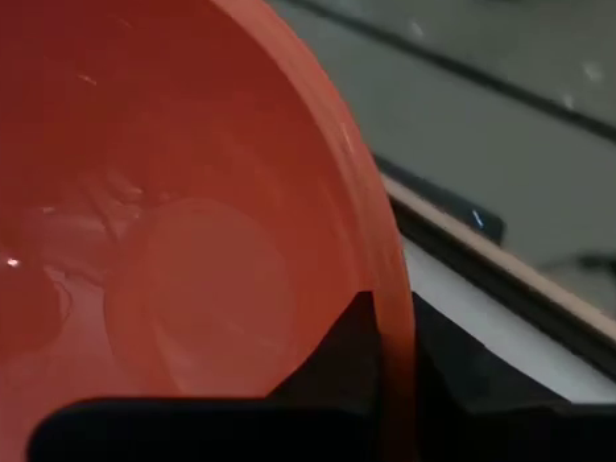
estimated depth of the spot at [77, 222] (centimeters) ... 17
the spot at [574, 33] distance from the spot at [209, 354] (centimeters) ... 189
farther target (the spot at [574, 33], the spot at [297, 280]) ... spot at [574, 33]
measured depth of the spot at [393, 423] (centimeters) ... 8
